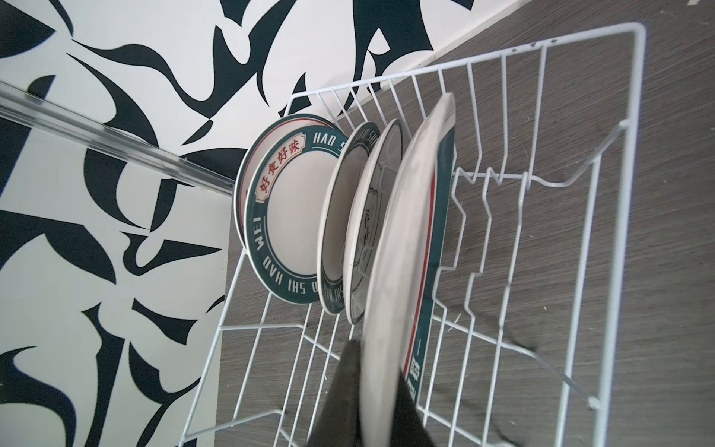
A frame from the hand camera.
(1) Taking depth into account, what's the distance between the point at 102,367 and the point at 607,103, in metres? Number only.
Solution: 0.732
(2) I need to know which of the point at 607,103 and the point at 161,197 is farther from the camera.
Solution: point at 161,197
(3) Is the point at 660,143 or is the point at 352,76 the farther one from the camera?
Solution: point at 352,76
(4) does the camera sit more than 0.7 meters from the point at 90,379
(yes/no)
Solution: no
(5) From where this photo was taken, how far away is the point at 102,367, in metres? Number only.
Solution: 0.386
(6) Camera distance of the point at 293,59, in metres? Number only.
Solution: 0.391
(7) So how far is the point at 90,379 from the point at 352,76, in metres? Number only.
Solution: 0.599
(8) distance from the point at 293,59 to the point at 660,143, in metres? Number only.
Solution: 0.441
